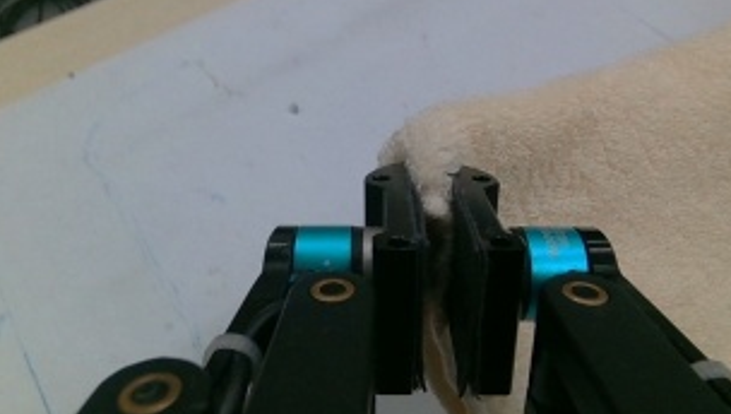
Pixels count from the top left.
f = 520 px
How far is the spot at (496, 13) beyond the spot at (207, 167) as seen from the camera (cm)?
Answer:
4.6
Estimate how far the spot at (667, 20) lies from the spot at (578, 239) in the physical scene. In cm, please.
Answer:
26.0
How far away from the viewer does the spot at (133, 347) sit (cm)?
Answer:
19.8
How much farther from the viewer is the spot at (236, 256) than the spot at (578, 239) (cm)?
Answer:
13.3
